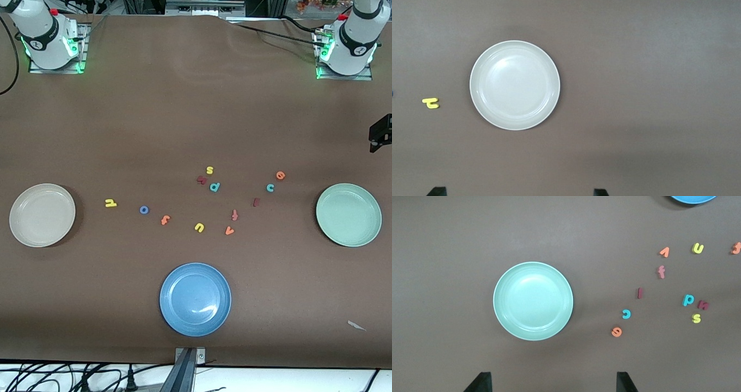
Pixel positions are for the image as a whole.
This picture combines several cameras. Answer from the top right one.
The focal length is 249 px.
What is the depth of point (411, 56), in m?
0.559
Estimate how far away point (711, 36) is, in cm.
55.8
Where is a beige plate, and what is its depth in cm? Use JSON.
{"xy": [514, 85], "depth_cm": 56.5}
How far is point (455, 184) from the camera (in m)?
0.604
